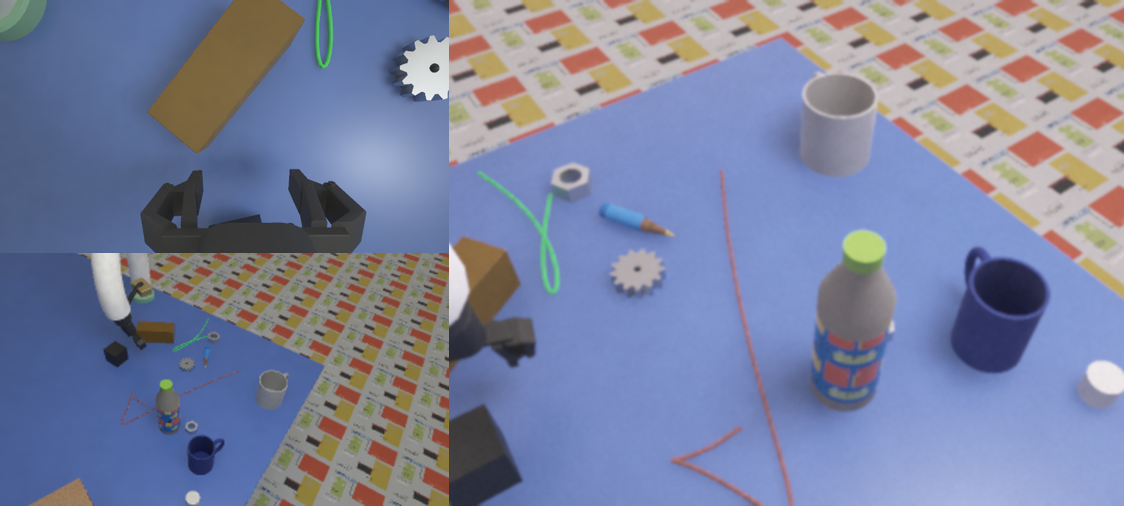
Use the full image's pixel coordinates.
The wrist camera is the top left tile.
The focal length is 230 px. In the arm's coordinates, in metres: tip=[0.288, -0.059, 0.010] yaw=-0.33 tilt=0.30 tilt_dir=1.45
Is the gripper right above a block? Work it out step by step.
Block: at (225, 69)
Where the gripper would land: (245, 168)
Offset right in the picture ≈ -0.013 m
Offset up in the picture ≈ 0.082 m
Picture right, in the arm's axes = (cos(yaw), sin(yaw)) = (cos(-0.33), sin(-0.33)) = (0.946, -0.324)
Picture up, in the arm's axes = (-sin(yaw), cos(yaw)) = (0.324, 0.946)
Move = offset right · picture right + offset up · picture up = -0.013 · (0.946, -0.324) + 0.082 · (0.324, 0.946) = (0.014, 0.082) m
New position = tip + move = (0.288, -0.059) + (0.014, 0.082) = (0.302, 0.023) m
Distance to move = √(0.014² + 0.082²) = 0.083 m
Lined up (within 0.02 m)? 0.083 ≥ 0.02, so no
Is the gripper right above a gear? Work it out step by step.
Gear: at (419, 72)
Where the gripper would land: (245, 168)
Offset right in the picture ≈ 0.145 m
Offset up in the picture ≈ 0.083 m
Picture right, in the arm's axes = (cos(yaw), sin(yaw)) = (cos(-0.33), sin(-0.33)) = (0.946, -0.324)
Picture up, in the arm's axes = (-sin(yaw), cos(yaw)) = (0.324, 0.946)
Move = offset right · picture right + offset up · picture up = 0.145 · (0.946, -0.324) + 0.083 · (0.324, 0.946) = (0.164, 0.032) m
New position = tip + move = (0.288, -0.059) + (0.164, 0.032) = (0.452, -0.027) m
Distance to move = √(0.164² + 0.032²) = 0.167 m
Lined up (within 0.02 m)? 0.167 ≥ 0.02, so no
